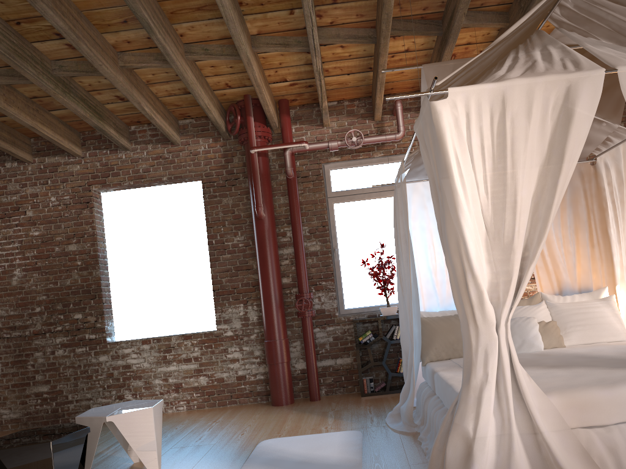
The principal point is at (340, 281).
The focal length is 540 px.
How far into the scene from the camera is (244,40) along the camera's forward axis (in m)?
4.31

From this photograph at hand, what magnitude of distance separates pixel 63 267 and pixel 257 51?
11.4 feet

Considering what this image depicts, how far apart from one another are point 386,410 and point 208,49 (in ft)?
12.0

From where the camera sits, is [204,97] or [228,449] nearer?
[228,449]

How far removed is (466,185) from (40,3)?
3045mm

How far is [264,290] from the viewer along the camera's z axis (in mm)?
5925

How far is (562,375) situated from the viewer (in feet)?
10.6

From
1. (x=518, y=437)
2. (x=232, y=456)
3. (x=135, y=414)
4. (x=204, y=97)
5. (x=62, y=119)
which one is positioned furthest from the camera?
(x=62, y=119)

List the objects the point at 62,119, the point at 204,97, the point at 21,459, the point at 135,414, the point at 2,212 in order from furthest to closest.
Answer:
the point at 2,212
the point at 62,119
the point at 204,97
the point at 135,414
the point at 21,459

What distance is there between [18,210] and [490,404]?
602 centimetres

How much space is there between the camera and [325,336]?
20.3 feet

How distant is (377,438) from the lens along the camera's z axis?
4.14 metres

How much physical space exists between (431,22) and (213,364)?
421cm

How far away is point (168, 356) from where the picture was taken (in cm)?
624

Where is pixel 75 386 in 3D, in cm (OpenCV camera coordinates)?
(-306, 122, 625)

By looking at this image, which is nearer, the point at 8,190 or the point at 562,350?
the point at 562,350

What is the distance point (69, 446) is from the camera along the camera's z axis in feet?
10.5

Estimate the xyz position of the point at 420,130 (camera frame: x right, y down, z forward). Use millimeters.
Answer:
(465, -880, 3145)

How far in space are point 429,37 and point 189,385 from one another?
14.7 ft

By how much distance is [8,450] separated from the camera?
9.87 ft

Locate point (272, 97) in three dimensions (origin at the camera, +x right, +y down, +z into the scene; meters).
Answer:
(-0.74, -1.98, 5.81)

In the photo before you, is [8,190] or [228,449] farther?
[8,190]

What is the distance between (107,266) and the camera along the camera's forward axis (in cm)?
649
